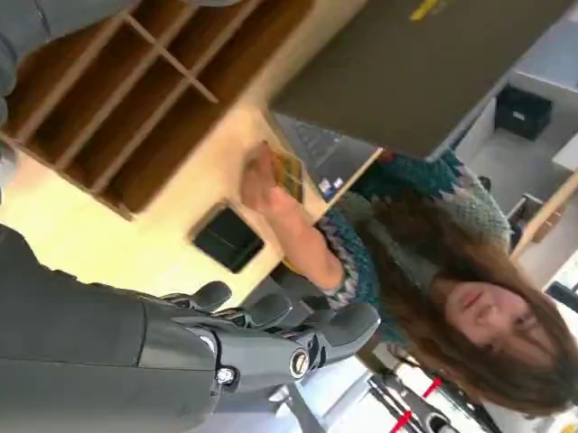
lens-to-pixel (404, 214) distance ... 83.3 cm
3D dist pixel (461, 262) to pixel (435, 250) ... 5.3 cm
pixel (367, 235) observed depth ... 84.7 cm
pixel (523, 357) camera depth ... 64.8 cm
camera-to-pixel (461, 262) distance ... 77.1 cm
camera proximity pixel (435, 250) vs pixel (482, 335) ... Pixel (482, 335)
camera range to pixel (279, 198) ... 49.7 cm
